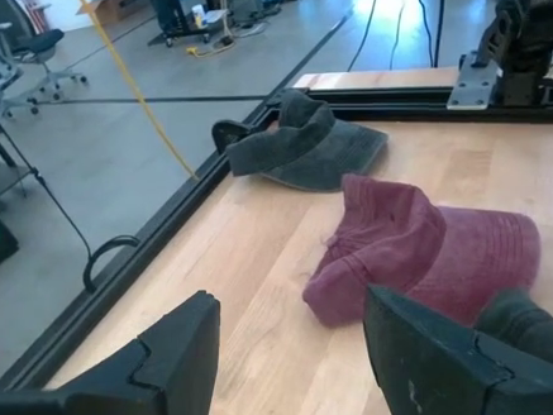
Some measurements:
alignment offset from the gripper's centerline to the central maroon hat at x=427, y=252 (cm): 14.2 to the right and 8.7 down
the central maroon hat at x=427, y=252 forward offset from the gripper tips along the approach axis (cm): 22.9
